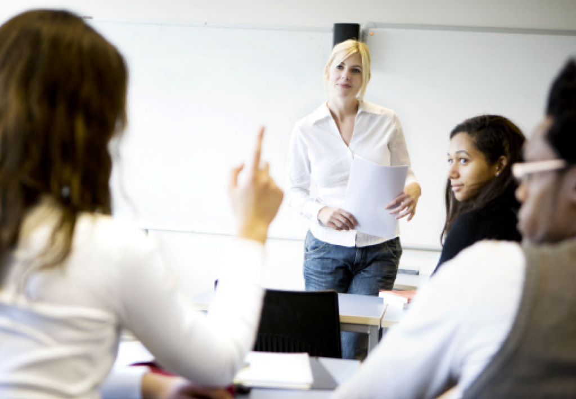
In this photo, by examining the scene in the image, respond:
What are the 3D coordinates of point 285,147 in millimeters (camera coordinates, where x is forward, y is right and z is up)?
(4891, -18, 379)

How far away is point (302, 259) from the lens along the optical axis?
16.2ft

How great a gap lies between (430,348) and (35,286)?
59 cm

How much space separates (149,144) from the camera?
5023 millimetres

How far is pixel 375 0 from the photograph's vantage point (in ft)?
15.6

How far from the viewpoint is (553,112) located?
1058mm

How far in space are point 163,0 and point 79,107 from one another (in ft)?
14.1

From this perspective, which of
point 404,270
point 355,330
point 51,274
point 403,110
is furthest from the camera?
point 403,110

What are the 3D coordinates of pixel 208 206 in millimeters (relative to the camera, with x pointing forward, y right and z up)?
(4973, -587, -54)

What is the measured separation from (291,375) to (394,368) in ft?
1.51

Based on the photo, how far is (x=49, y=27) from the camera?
0.94 m

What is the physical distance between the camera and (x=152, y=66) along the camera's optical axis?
499 cm

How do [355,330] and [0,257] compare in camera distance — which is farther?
[355,330]

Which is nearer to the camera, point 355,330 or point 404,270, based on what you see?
point 355,330

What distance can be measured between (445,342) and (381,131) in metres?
2.37

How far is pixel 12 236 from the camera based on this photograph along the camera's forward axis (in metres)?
0.90

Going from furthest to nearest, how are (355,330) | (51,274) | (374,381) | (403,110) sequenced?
(403,110) > (355,330) > (374,381) > (51,274)

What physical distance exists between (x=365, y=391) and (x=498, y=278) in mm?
294

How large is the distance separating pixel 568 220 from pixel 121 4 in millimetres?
4533

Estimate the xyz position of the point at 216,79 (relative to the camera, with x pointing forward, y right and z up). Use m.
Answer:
(4.93, -0.52, 0.88)

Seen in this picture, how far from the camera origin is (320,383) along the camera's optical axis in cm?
147

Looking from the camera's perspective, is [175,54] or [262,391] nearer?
[262,391]

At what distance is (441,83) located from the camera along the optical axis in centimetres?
474
